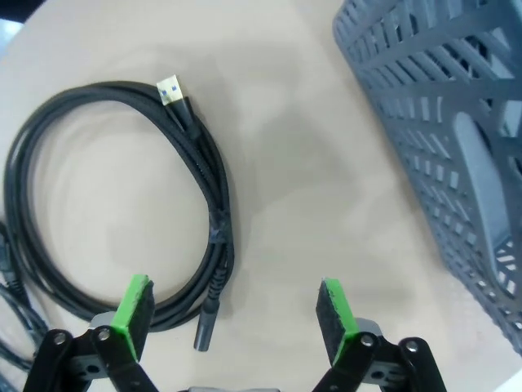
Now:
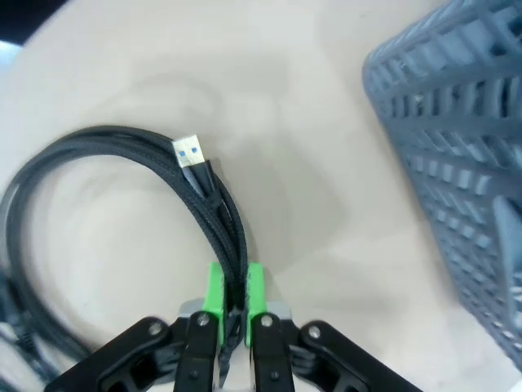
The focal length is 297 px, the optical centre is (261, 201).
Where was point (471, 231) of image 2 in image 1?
[441, 171]
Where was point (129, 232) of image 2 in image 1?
[116, 174]
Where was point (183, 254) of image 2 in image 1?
[164, 195]
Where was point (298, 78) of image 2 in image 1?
[273, 31]
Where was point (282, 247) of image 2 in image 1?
[257, 190]
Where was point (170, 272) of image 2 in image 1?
[152, 213]
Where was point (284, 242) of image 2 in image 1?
[259, 185]
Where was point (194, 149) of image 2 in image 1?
[174, 88]
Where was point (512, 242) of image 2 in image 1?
[476, 167]
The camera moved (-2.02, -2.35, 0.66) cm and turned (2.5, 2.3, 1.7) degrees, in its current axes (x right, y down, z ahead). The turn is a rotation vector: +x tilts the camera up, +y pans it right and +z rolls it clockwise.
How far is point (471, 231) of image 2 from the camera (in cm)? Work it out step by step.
Match in image 1: (441, 171)
Lens distortion: too large to triangulate
Depth ≈ 10.9 cm
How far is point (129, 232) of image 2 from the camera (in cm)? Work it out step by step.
Match in image 1: (116, 174)
Lens distortion: too large to triangulate
Depth ≈ 15.2 cm
